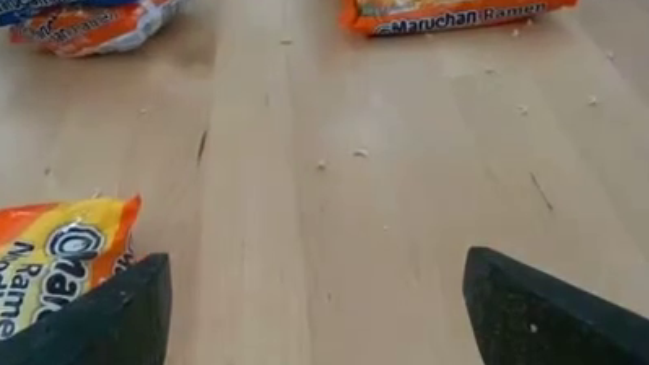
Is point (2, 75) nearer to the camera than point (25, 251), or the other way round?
Point (25, 251).

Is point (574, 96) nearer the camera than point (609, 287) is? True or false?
False.

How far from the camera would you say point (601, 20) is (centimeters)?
35.9 centimeters.

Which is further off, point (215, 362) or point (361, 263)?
Point (361, 263).

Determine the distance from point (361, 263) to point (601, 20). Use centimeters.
24.6 centimeters.

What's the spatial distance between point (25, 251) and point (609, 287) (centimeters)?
23.1 centimeters.

